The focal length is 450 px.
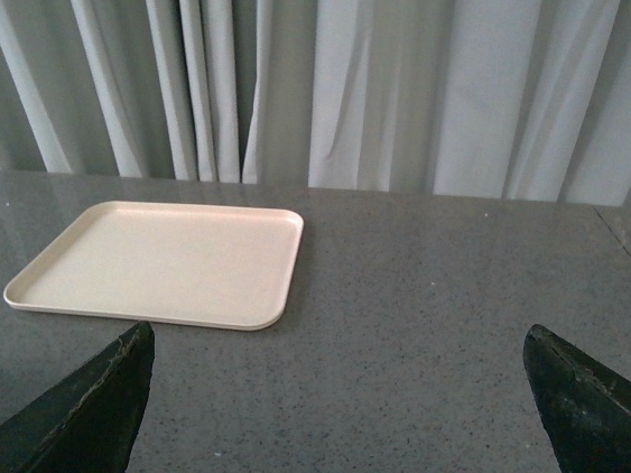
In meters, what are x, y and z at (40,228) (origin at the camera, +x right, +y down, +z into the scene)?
(-0.374, -0.011, 0.594)

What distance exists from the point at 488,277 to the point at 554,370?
44.2 cm

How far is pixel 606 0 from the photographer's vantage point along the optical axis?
1.588 ft

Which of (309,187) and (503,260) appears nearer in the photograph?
(503,260)

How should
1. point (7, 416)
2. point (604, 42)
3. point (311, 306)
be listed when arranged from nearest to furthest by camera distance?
1. point (7, 416)
2. point (311, 306)
3. point (604, 42)

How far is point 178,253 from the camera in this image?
1.784ft

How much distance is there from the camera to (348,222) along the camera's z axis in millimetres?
610

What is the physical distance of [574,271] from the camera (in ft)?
1.700

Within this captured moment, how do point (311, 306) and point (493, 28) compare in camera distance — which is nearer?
point (311, 306)

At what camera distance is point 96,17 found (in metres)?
0.593

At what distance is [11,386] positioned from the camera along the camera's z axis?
1.224 ft

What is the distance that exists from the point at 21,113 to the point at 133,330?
31.79 inches

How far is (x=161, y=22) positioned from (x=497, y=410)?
0.593 meters

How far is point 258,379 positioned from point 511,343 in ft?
0.780

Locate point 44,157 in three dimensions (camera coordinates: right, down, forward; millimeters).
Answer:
(-463, -135, 743)

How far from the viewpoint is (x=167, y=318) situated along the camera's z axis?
436mm

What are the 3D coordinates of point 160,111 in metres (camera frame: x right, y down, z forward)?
(-0.241, -0.195, 0.687)

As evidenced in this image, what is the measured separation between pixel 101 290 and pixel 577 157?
63.1 cm

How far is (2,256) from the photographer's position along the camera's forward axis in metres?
0.536

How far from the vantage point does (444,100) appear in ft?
1.965

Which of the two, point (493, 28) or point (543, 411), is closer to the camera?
point (543, 411)

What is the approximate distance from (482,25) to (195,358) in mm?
486

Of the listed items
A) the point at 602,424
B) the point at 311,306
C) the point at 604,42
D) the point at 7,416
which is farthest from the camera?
the point at 604,42
